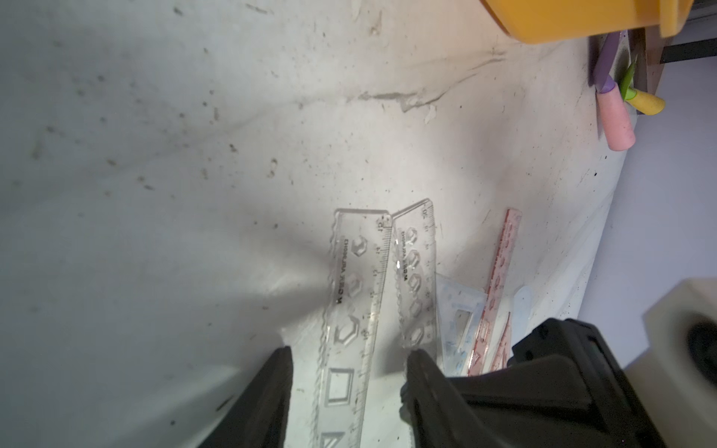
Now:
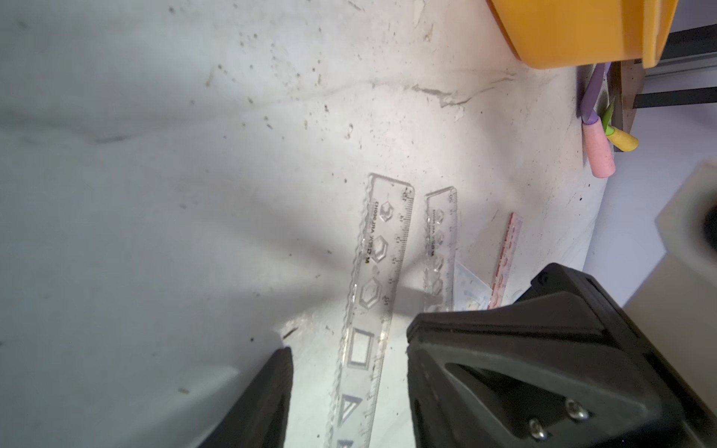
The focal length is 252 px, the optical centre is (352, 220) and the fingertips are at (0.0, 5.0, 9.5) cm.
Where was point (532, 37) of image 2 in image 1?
[518, 9]
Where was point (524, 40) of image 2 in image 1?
[510, 15]
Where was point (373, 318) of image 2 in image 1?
[352, 354]
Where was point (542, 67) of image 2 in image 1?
[538, 42]
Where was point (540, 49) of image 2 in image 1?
[531, 24]
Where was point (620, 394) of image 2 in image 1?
out of view
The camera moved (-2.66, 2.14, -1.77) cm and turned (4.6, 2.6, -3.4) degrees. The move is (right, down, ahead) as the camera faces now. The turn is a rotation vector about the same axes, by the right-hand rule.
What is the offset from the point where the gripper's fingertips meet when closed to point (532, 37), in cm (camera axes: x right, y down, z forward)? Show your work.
Match in image 1: (518, 9)
Lens distortion: small
Corrected for the turn = (518, 9) rotated by (-4.6, -2.6, 3.4) degrees = (504, 55)
Disparity in x = 504 - 532 = -28 px
Pixels from centre = 504 - 352 = 152 px
Depth = (focal length * move right - pixels from centre * move ahead) / disparity = (252 * (-2.66) - 152 * (-1.77)) / (-28) = (-670.32 - (-269.04)) / (-28) = -401.28 / (-28) = 14.3 cm
Right of the camera: about 10.3 cm
Down from the camera: about -9.8 cm
From the fingertips = (right, down, depth) - fingertips = (10.3, -9.8, 14.3) - (0.0, 5.0, 9.5) = (10.3, -14.8, 4.8) cm
Between the fingers? no
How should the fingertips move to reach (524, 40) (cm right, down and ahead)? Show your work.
Match in image 1: (510, 15)
Lens distortion: small
Corrected for the turn = (510, 15) rotated by (-4.6, -2.6, 3.4) degrees = (496, 60)
Disparity in x = 496 - 524 = -28 px
Pixels from centre = 496 - 352 = 144 px
Depth = (focal length * move right - pixels from centre * move ahead) / disparity = (252 * (-2.66) - 144 * (-1.77)) / (-28) = (-670.32 - (-254.88)) / (-28) = -415.44 / (-28) = 14.8 cm
Right of the camera: about 10.1 cm
Down from the camera: about -9.9 cm
From the fingertips = (right, down, depth) - fingertips = (10.1, -9.9, 14.8) - (0.0, 5.0, 9.5) = (10.1, -14.9, 5.3) cm
Between the fingers? no
